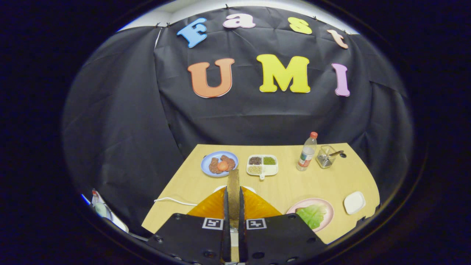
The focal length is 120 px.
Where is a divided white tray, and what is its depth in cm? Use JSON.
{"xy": [271, 170], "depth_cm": 53.3}
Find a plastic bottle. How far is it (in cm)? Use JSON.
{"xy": [306, 152], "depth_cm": 46.2}
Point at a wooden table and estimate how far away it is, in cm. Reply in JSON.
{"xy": [294, 184], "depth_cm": 44.2}
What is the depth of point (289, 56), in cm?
55.5
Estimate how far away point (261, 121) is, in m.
0.802
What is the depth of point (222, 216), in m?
0.071
